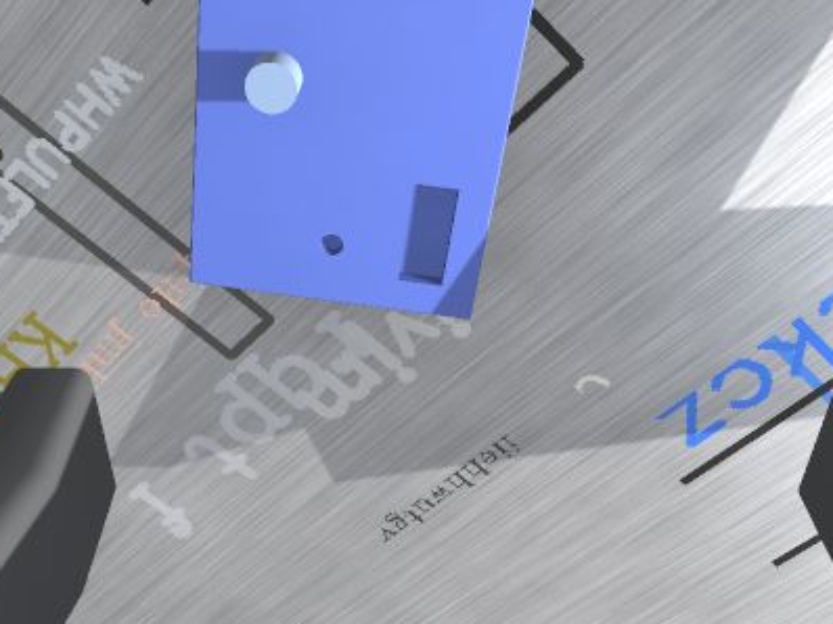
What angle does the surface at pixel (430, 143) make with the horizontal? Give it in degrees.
0
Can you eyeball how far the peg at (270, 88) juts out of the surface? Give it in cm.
1
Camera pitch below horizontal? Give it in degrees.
59
